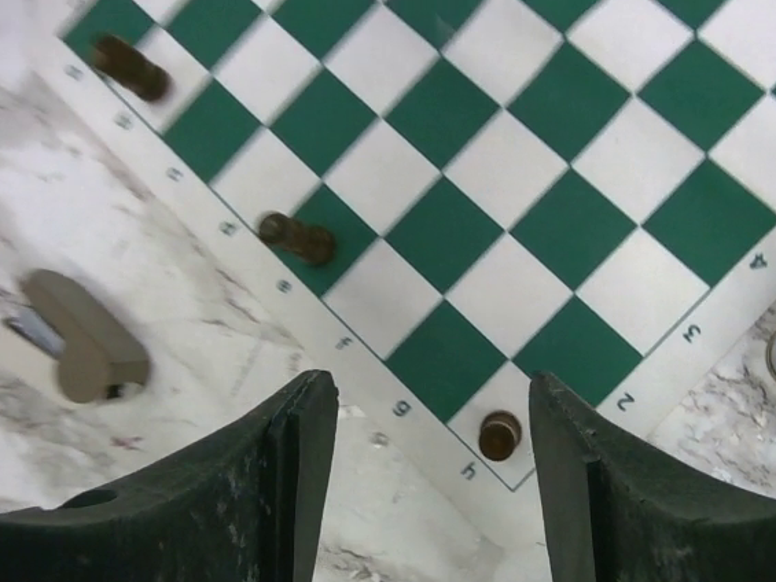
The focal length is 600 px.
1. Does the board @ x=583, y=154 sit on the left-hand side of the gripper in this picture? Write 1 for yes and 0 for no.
0
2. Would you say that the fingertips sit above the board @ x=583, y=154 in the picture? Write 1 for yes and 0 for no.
0
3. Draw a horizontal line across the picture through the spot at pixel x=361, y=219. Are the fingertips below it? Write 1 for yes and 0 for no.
1
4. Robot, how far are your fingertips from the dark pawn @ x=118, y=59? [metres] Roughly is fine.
0.20 metres
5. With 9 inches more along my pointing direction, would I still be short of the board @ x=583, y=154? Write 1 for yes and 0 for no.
0
